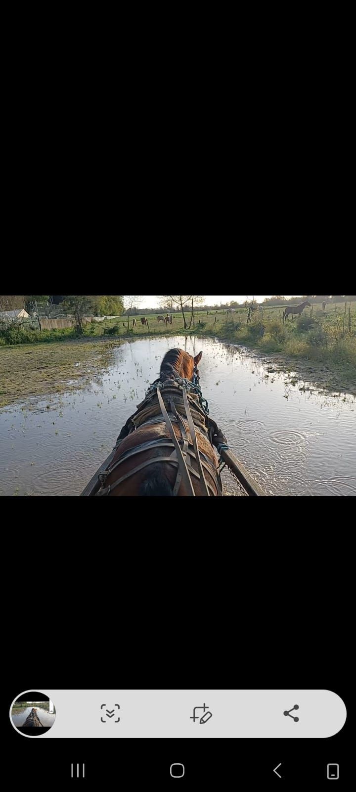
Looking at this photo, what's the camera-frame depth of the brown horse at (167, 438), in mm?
About 2732 mm.

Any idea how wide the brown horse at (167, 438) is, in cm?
About 69.7 cm.

